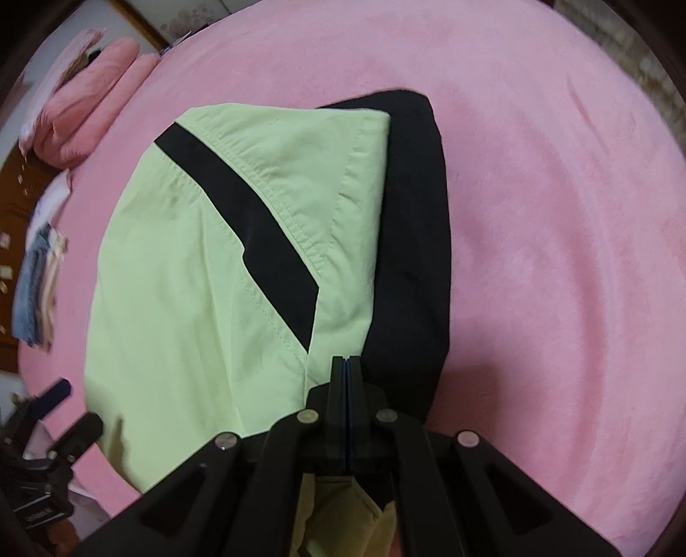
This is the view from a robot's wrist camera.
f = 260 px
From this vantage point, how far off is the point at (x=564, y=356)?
4.9 inches
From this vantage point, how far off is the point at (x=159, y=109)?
14.5 inches
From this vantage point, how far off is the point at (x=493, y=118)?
6.6 inches
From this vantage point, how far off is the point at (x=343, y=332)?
5.6 inches
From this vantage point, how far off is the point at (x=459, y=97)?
7.1 inches
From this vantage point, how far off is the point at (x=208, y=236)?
7.2 inches
